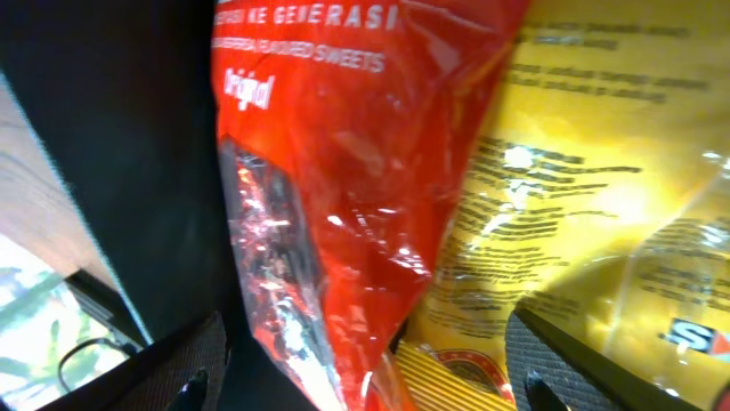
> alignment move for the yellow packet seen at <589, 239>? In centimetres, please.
Right 4.6 centimetres, up 3.4 centimetres.
